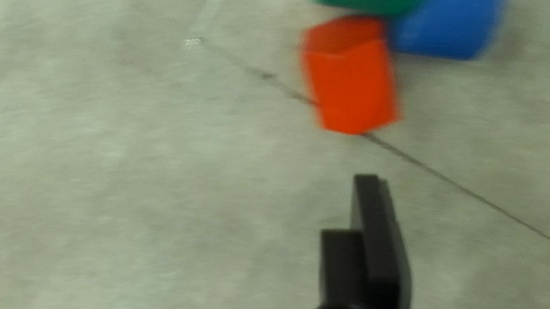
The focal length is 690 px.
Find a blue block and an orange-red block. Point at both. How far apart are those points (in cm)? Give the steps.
Blue block: pixel (449, 26), depth ~ 29.6 cm
Orange-red block: pixel (346, 55), depth ~ 28.6 cm
Offset in the image plane ~ 4.8 cm
Depth offset = 29.6 - 28.6 = 1.0 cm
Total distance = sqrt(offset in the image plane**2 + depth offset**2) = sqrt(4.8**2 + 1.0**2) = 4.9 cm
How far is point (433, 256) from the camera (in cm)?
40.8
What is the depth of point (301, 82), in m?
0.326
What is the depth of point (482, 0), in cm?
29.5
